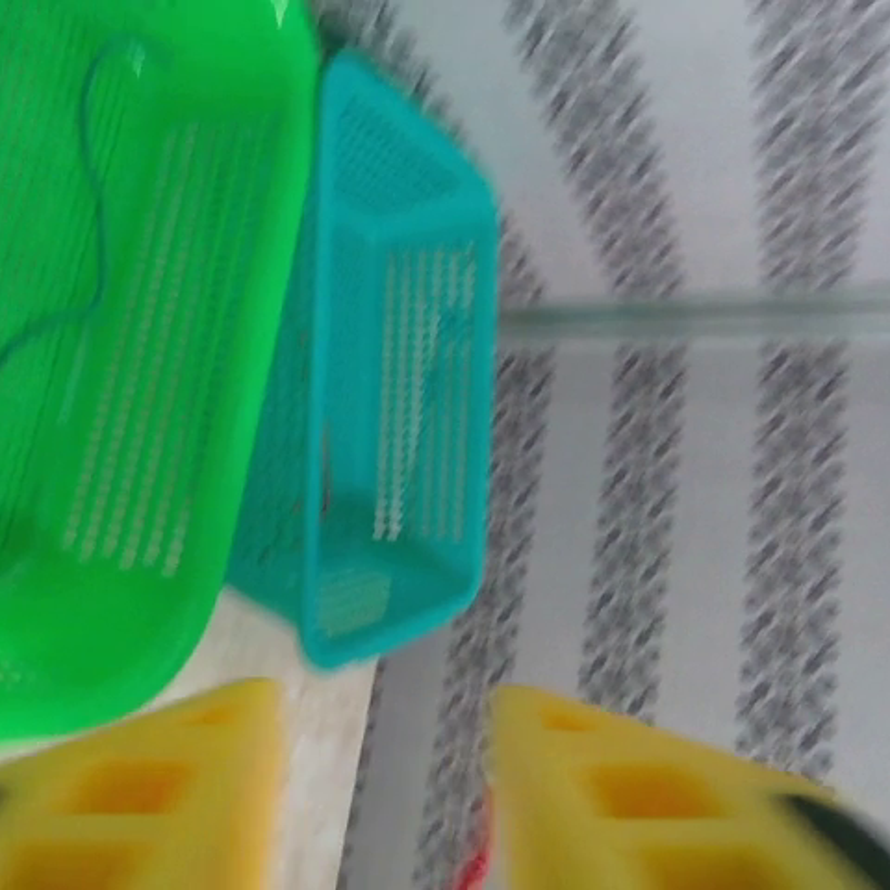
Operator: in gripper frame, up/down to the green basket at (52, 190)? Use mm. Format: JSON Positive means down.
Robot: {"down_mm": -31}
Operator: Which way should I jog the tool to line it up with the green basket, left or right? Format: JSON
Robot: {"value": "left"}
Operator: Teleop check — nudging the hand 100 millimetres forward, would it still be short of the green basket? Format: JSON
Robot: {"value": true}
